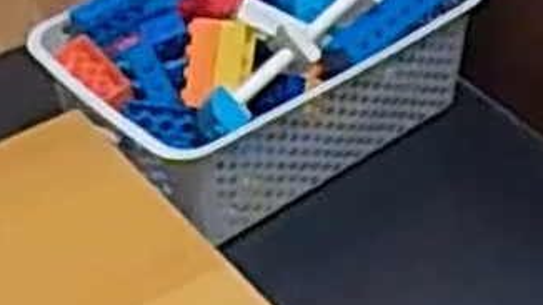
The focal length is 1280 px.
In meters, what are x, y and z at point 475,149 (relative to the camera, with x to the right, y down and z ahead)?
(0.161, -0.003, 1.009)

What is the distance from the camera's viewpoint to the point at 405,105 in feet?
3.35

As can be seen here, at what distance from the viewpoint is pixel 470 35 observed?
1.04 m

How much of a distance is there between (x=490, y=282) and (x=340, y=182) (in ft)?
0.52

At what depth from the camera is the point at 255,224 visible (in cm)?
96.3

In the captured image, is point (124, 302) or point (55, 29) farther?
point (55, 29)

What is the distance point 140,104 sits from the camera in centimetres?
93.1

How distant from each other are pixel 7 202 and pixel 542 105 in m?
0.47

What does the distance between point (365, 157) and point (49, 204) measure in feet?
1.23

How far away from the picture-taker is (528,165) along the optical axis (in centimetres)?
98.7

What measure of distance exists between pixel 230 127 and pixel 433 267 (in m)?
0.18

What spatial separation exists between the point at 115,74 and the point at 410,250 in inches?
9.97

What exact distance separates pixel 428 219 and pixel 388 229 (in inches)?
1.24

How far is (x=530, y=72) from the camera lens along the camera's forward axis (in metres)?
1.01

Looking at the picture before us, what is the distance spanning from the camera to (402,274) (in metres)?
0.92

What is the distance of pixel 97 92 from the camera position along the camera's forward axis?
937mm

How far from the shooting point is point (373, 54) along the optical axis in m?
0.95

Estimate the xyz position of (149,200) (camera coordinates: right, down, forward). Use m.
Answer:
(-0.067, 0.027, 0.707)

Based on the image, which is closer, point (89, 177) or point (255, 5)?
point (89, 177)

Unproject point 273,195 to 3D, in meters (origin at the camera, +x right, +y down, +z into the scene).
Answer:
(0.002, 0.033, 0.965)
